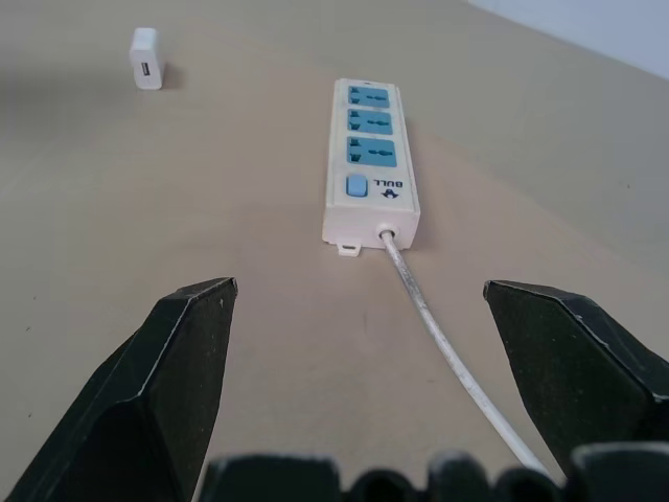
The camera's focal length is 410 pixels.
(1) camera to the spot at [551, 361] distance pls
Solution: Roughly 7.7 centimetres.
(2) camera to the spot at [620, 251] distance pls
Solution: Roughly 31.6 centimetres.
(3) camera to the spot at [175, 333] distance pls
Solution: Roughly 6.7 centimetres.
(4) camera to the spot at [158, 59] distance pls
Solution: Roughly 37.3 centimetres.
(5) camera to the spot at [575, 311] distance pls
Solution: Roughly 7.2 centimetres.
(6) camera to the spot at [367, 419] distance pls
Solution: Roughly 20.5 centimetres.
